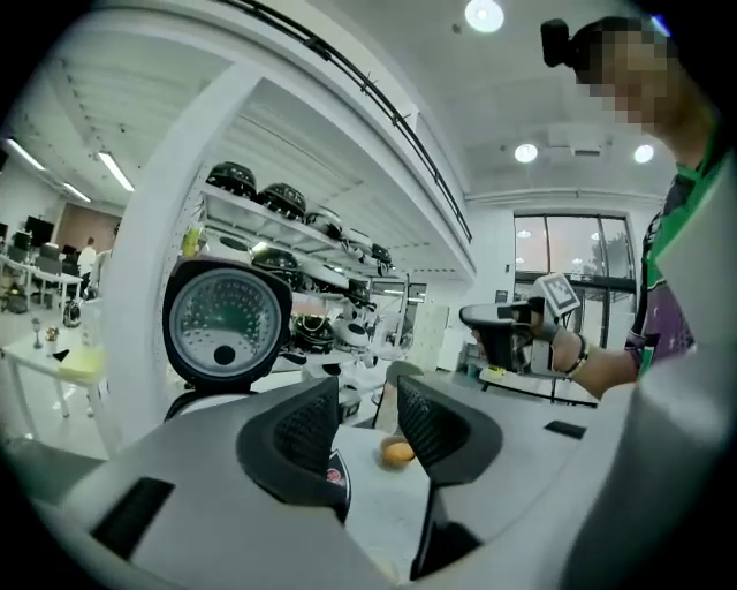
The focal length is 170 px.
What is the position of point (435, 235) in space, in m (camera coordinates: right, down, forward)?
(1.018, -0.913, 2.488)

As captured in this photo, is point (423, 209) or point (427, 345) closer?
point (423, 209)

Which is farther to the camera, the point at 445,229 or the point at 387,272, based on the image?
the point at 445,229

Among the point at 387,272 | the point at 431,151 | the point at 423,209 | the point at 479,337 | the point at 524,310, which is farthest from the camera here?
the point at 431,151

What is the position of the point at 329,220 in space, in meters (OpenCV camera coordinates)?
(-0.276, -0.521, 1.141)

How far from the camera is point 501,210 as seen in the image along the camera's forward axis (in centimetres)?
423.0

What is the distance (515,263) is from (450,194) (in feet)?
8.573

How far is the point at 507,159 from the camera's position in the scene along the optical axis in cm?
334.6

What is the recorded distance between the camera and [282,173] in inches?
73.84

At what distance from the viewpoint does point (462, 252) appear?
10.983ft

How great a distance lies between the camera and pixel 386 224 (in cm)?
295.3

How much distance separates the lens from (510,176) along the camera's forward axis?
3831 mm

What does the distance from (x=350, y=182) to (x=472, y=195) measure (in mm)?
4639

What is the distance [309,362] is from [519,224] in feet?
20.425

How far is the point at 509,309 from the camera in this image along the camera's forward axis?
219 millimetres

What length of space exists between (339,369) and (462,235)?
3.079 m

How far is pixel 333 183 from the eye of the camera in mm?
2046

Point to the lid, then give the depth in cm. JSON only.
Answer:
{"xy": [227, 320], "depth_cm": 30.5}
